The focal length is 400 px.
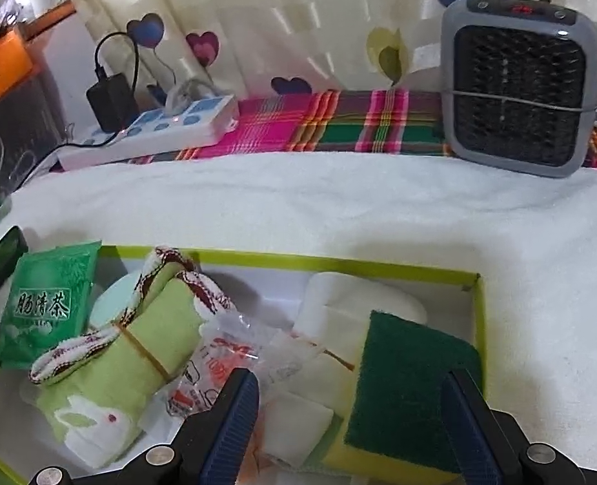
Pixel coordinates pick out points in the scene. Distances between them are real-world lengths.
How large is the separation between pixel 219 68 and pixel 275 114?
0.364 feet

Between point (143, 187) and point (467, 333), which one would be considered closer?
point (467, 333)

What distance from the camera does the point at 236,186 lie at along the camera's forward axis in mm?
314

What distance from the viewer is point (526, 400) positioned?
0.146 metres

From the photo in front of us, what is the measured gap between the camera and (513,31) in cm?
20.4

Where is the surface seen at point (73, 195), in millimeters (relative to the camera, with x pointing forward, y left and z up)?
(379, 244, 54)

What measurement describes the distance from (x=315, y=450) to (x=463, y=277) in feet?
0.321

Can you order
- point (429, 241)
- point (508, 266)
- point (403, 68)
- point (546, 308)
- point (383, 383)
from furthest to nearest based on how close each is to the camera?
point (403, 68), point (429, 241), point (508, 266), point (546, 308), point (383, 383)

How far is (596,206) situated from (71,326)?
33.7 cm

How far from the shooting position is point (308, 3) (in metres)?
0.360

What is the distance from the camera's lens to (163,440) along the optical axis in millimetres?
167

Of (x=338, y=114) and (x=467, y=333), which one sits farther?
(x=338, y=114)

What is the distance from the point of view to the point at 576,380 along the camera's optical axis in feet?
0.474

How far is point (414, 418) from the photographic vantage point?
113 mm

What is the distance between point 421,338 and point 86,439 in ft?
0.481

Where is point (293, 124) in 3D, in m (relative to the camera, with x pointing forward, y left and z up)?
(0.399, 0.006, 0.123)

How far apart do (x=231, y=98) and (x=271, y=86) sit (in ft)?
0.182

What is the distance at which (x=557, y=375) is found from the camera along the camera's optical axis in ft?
0.491

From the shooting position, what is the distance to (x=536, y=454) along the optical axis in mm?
64

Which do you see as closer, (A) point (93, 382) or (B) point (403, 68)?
(A) point (93, 382)

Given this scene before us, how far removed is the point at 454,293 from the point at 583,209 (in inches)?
5.37

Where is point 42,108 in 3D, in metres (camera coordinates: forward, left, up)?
(0.537, 0.433, 0.230)

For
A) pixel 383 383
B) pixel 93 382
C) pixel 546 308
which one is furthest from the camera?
pixel 546 308
